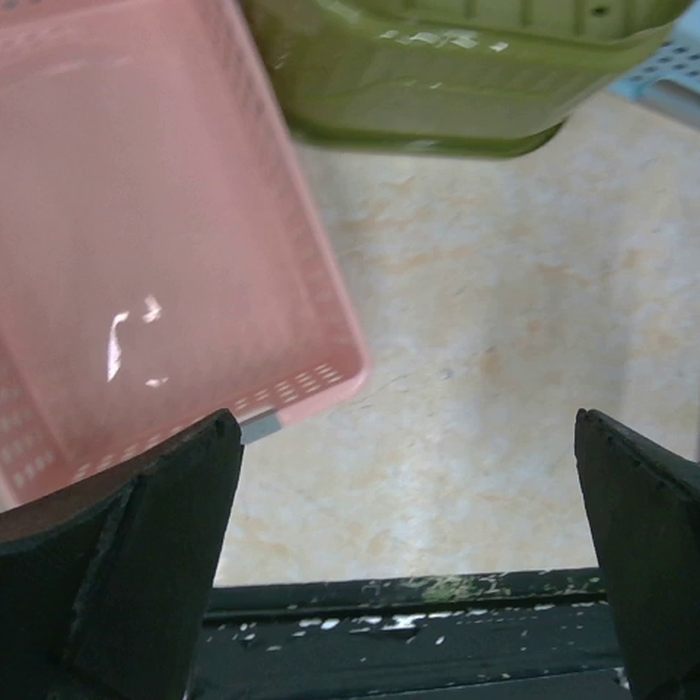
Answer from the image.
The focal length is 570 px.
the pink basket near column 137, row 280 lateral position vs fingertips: 7.2 in to the left.
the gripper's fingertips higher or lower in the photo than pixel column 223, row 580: Higher.
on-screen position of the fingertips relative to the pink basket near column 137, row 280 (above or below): Below.
